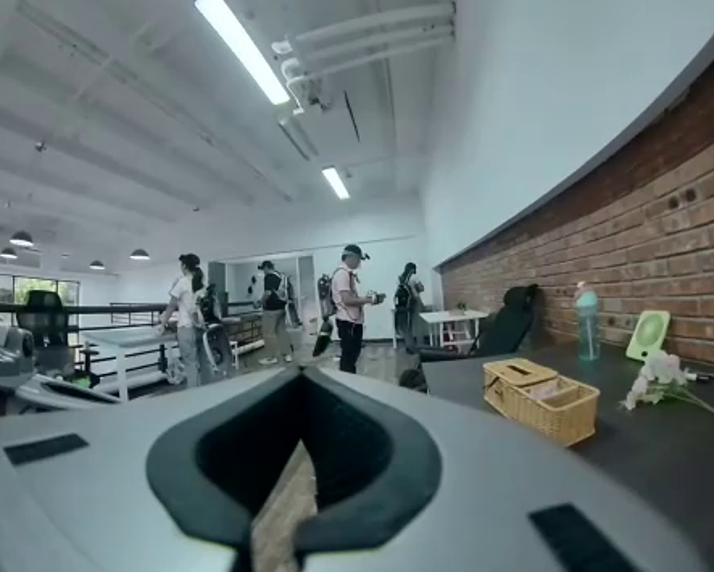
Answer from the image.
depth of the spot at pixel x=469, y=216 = 2213 mm
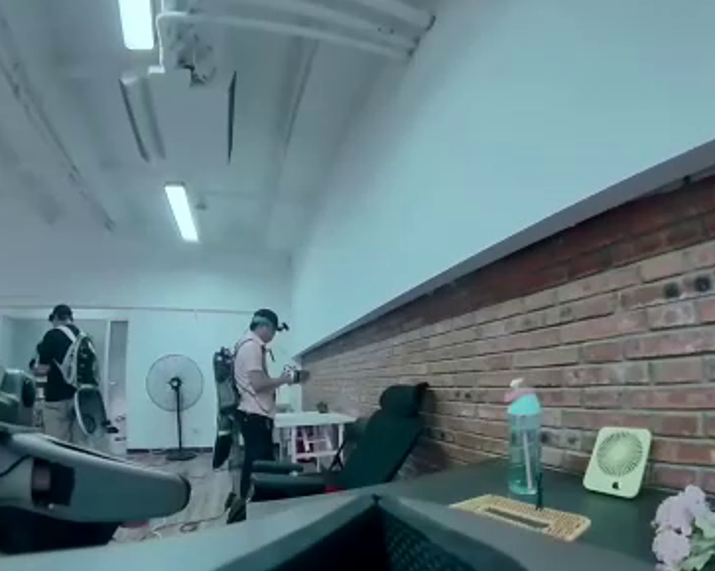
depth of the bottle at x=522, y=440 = 562 mm
